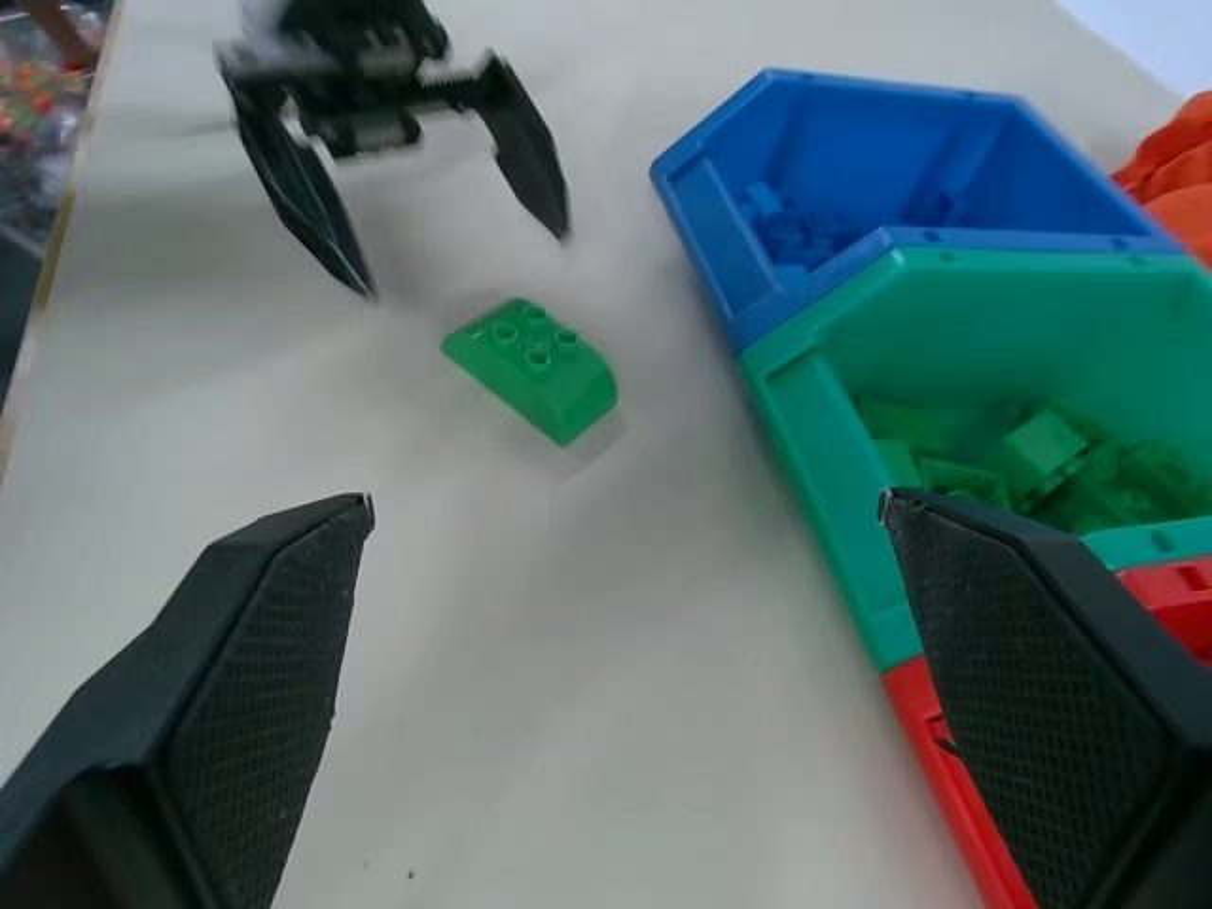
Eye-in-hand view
gripper opening for the green block near x=533, y=360 = 3.4 centimetres
the green block near x=533, y=360 tip-to-tip length = 5.6 centimetres
the green block near x=533, y=360 distance from viewpoint = 26.1 centimetres
